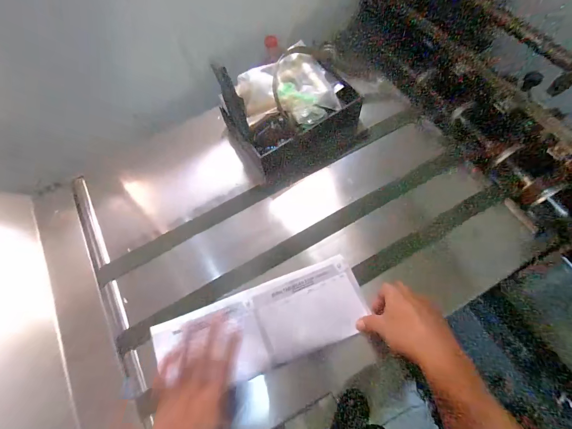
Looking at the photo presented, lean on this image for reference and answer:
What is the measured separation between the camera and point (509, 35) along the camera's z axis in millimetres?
503

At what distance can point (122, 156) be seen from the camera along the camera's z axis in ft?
2.257

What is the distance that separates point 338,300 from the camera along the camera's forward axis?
16.98 inches

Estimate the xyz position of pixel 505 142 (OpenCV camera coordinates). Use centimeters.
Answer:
(39.3, -12.9, 52.0)

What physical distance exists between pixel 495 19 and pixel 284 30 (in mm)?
483

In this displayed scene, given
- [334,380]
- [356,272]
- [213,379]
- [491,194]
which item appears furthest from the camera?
[491,194]

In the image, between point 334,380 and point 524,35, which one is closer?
point 334,380

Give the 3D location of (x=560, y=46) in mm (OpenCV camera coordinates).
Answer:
(441, -270, 468)

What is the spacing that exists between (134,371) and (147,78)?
0.600m

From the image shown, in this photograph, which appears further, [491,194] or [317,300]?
[491,194]

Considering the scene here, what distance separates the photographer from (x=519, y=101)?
0.501 metres

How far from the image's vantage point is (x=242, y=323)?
0.402 m

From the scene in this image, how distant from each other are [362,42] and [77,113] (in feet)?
1.977

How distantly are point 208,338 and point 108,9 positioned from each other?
64.0 cm

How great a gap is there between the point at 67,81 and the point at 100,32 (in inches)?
4.61

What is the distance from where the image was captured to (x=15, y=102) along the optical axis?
523 millimetres

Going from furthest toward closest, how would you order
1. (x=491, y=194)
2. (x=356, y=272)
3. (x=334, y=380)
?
(x=491, y=194)
(x=356, y=272)
(x=334, y=380)

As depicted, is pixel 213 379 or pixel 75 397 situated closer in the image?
pixel 213 379

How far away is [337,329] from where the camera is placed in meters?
0.415

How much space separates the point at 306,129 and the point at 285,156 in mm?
61

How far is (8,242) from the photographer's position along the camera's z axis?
524 mm

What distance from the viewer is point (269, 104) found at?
1.689 ft

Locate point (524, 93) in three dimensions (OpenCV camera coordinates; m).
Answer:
(0.406, -0.206, 0.495)
